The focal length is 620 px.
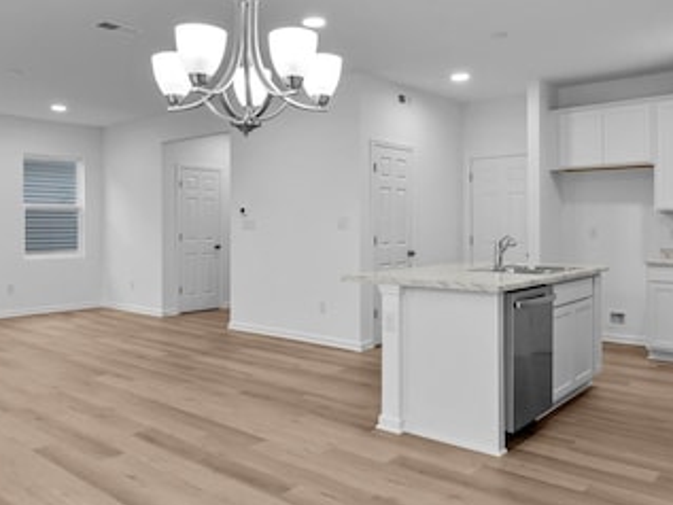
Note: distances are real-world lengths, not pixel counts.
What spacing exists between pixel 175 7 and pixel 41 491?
116 inches

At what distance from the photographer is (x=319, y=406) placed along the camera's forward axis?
4157 millimetres

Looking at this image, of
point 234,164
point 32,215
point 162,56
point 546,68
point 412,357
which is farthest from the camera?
point 32,215

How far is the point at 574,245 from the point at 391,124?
2360 mm

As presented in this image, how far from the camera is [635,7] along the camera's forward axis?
4.13m

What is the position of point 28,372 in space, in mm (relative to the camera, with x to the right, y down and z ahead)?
(-2513, 971, 5014)

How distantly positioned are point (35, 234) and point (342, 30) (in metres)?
5.84

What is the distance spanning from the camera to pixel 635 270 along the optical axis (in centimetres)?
624

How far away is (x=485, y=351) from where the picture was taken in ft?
10.9

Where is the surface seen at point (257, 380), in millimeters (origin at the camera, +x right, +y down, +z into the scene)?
(-613, 988, 4815)

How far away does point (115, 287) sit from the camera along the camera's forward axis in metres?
8.80

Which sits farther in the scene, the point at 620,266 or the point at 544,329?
the point at 620,266

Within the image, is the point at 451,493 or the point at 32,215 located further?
the point at 32,215

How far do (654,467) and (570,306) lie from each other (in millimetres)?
1190

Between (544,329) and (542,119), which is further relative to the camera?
(542,119)

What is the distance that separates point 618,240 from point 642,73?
65.1 inches

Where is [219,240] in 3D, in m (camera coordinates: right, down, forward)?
(-1.71, -0.18, 8.97)

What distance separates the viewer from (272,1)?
12.6 feet

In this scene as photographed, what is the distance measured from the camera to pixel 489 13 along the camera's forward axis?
4.24 meters

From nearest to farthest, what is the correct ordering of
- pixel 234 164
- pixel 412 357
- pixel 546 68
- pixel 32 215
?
1. pixel 412 357
2. pixel 546 68
3. pixel 234 164
4. pixel 32 215

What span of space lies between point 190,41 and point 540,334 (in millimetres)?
2537

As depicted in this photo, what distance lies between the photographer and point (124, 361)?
5.44 m

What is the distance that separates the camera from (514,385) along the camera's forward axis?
335cm
